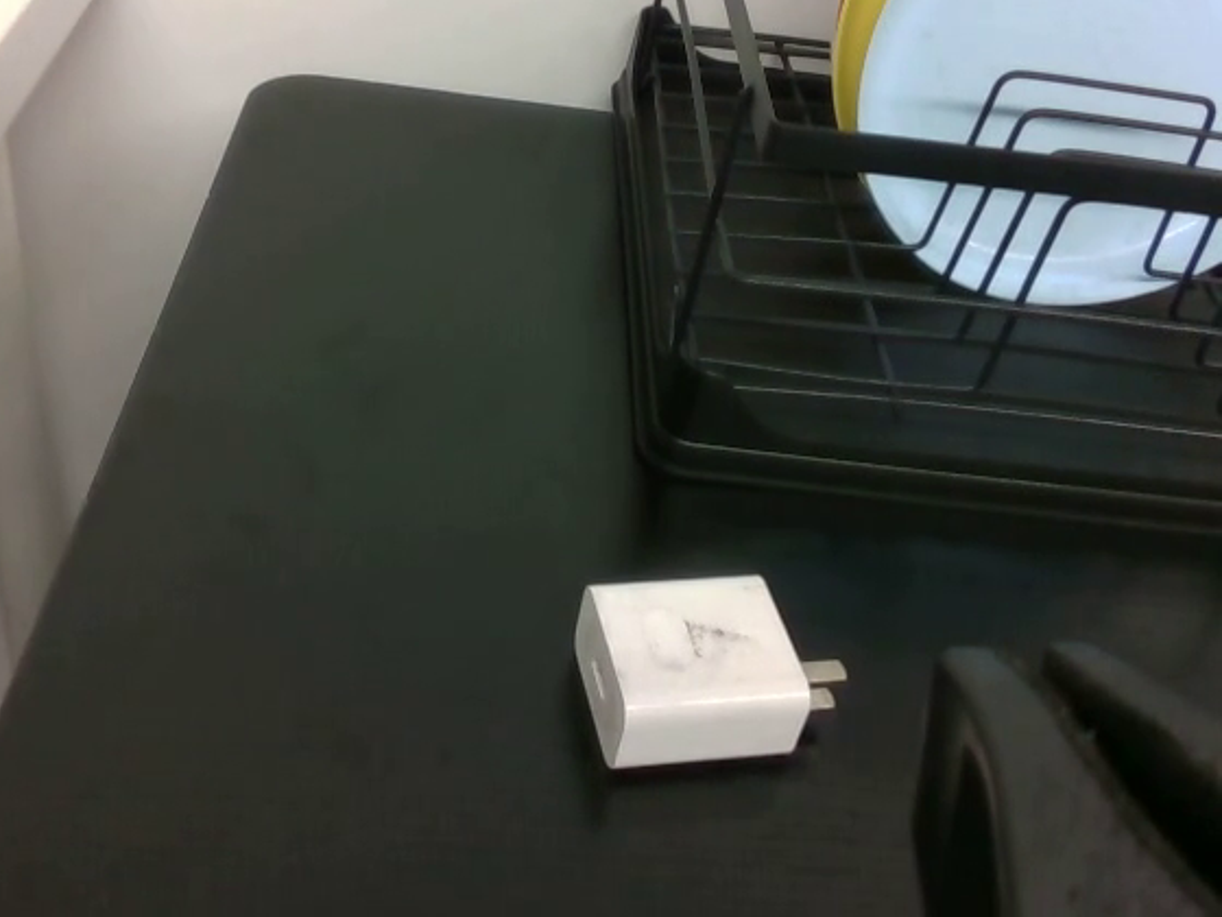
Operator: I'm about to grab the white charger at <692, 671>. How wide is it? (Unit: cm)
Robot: 6.1cm
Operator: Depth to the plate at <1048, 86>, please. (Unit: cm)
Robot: 50.5cm
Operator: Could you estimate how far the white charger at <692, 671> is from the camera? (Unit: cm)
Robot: 35.8cm
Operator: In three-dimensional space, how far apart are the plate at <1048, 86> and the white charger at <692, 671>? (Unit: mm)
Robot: 289mm
